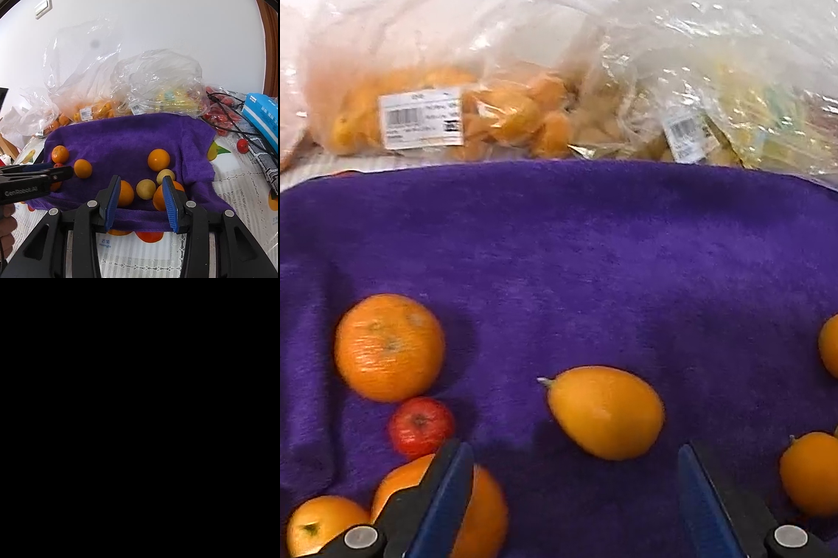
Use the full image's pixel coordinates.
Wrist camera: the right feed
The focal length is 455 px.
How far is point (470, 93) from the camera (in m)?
0.240
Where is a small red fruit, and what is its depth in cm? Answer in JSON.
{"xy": [420, 426], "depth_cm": 15.0}
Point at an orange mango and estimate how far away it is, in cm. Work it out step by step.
Pixel: (606, 412)
Edge pixels: (562, 430), (656, 392)
Size in the image = √((656 - 562)² + (430 - 392)²) = 101 px
Physical size ≈ 3.7 cm
Distance = focal length × physical size / size in the image = 455 × 3.7 / 101 = 16.7 cm
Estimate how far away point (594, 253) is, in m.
0.229
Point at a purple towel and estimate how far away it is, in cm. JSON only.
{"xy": [583, 257], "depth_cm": 22.7}
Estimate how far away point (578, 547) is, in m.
0.151
